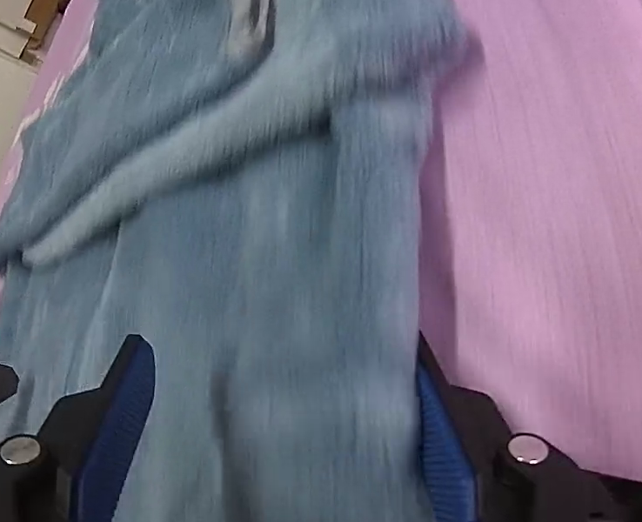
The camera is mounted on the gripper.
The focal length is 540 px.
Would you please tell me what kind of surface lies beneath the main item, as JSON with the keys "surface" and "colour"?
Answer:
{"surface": "cloth sheet", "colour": "pink"}
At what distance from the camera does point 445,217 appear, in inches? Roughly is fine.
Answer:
5
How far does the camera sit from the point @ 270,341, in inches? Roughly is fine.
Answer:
5
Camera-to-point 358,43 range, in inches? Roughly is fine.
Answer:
5
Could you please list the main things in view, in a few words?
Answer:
Blue fabric item, pink sheet, gripper jaws
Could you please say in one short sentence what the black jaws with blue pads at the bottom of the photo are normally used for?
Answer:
They are normally used for gripping and picking up objects.
